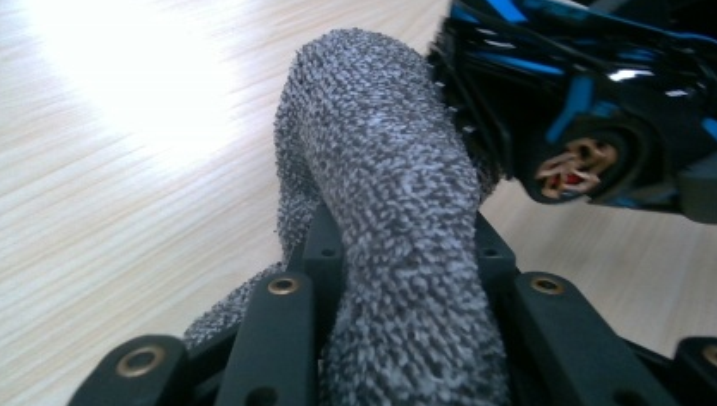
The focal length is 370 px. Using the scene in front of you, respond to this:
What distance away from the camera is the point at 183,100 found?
0.757ft

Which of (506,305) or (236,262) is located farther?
(236,262)

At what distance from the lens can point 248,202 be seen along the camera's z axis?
18.7cm

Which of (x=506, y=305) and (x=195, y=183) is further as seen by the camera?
(x=195, y=183)

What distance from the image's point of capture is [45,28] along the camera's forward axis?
264mm

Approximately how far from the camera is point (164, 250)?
0.546 feet

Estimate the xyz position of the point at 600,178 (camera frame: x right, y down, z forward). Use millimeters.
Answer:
(58, -6, 89)

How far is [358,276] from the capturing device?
0.063 m

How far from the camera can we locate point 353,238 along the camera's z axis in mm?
68

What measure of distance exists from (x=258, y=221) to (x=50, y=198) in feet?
0.329

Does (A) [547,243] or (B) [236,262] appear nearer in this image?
(B) [236,262]

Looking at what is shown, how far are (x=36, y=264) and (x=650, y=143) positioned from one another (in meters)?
0.219

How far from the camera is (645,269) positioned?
0.187m

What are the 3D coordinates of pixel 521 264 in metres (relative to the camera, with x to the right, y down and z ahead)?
(0.079, 0.030, 0.181)

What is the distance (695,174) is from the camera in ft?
0.277

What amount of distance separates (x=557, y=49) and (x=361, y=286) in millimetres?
70

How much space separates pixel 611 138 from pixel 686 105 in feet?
0.060
